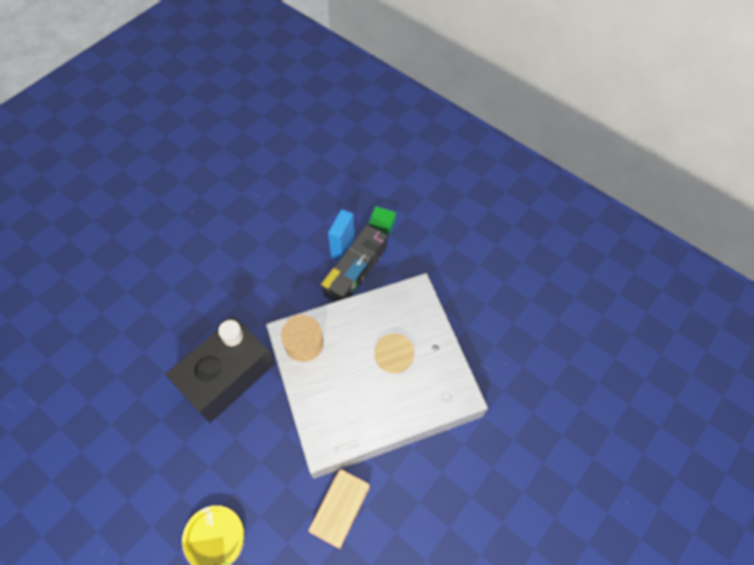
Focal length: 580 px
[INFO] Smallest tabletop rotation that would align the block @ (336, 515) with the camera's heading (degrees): 26
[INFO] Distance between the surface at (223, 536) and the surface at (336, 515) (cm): 10
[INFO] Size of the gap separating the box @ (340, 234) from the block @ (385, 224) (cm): 2
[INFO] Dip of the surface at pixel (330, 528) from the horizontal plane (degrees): 0
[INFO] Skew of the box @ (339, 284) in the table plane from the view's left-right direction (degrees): 58
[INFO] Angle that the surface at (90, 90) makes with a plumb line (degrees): 90
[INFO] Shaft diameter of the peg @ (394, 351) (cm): 4
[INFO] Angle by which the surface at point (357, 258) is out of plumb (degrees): 89
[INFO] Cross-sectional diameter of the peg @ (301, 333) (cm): 4
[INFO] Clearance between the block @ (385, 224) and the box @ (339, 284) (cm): 1
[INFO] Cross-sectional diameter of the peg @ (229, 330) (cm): 2
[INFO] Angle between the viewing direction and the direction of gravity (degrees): 28
